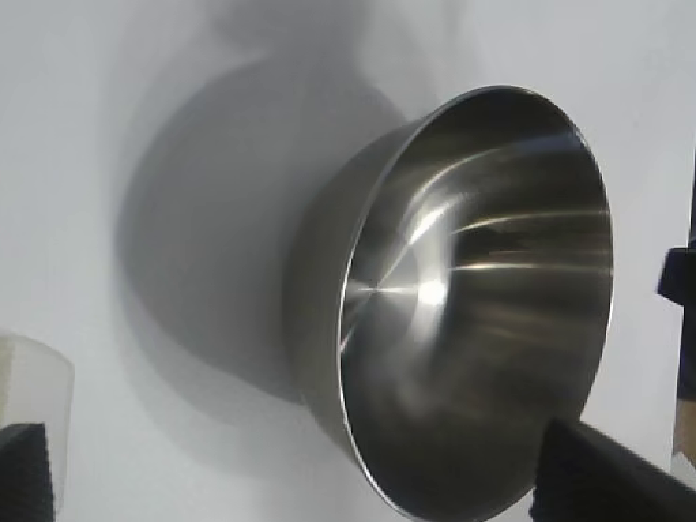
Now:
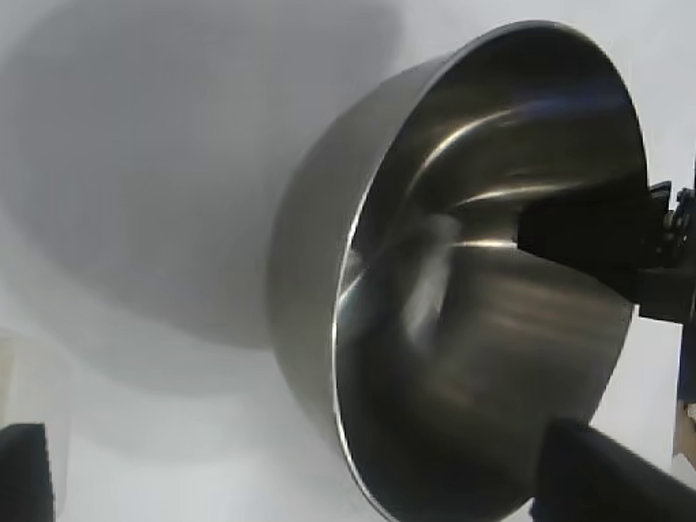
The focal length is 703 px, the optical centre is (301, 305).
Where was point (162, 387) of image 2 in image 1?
[162, 387]
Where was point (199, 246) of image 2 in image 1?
[198, 245]
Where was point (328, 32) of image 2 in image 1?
[327, 31]
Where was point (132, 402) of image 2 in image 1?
[132, 402]
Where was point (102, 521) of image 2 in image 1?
[102, 521]
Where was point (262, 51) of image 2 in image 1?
[260, 50]
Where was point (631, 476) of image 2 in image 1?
on the gripper
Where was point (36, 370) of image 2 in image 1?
[35, 369]
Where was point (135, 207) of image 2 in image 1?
[134, 207]
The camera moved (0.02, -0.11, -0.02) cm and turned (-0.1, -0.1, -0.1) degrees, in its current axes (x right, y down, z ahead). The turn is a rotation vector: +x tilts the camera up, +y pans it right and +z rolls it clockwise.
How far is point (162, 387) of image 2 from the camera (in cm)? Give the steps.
In image 1: (162, 387)
Lens distortion: small
Without the rotation = (162, 387) rotated by (0.1, 0.1, 0.1) degrees = (163, 385)
Shift in y = 385 - 387 = -2 px, too small to triangulate
Depth by eye ≈ 35.1 cm
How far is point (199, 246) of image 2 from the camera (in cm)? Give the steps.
In image 1: (198, 245)
Lens distortion: small
Without the rotation = (198, 245) rotated by (0.1, 0.1, 0.1) degrees = (199, 244)
Shift in y = 244 - 246 = -2 px, too small to triangulate
Depth by eye ≈ 35.2 cm
